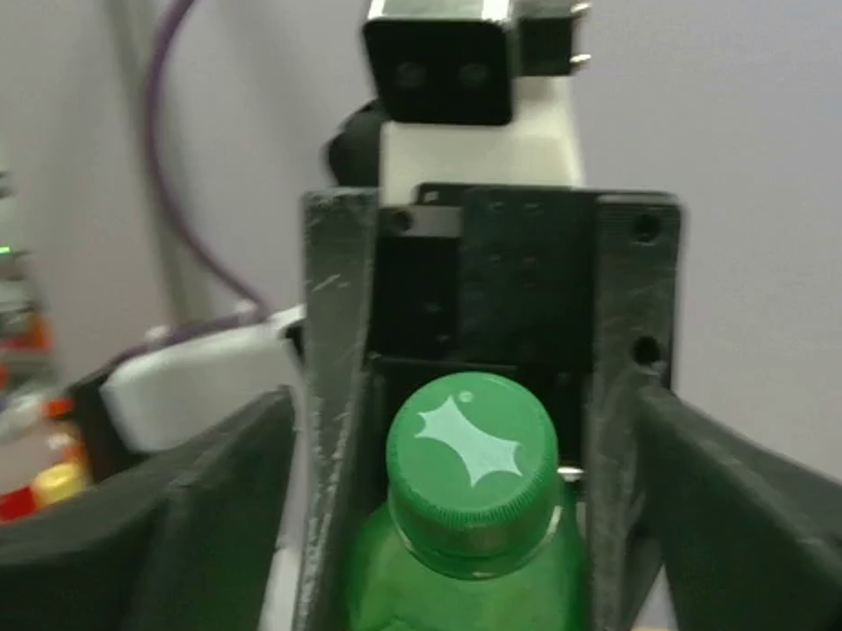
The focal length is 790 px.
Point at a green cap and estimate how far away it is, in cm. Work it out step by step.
Pixel: (471, 433)
Edges: (469, 373), (477, 571)
Apparent span = sqrt((477 - 469)^2 + (571 - 373)^2) = 198 px
True span: about 3.4 cm
Distance from the camera = focal length * true span / apparent span = 790 * 3.4 / 198 = 13.6 cm
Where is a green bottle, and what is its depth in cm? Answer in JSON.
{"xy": [466, 562], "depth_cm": 13.8}
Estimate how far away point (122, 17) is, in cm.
65.1
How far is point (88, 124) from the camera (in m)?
0.85
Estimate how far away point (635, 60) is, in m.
0.63
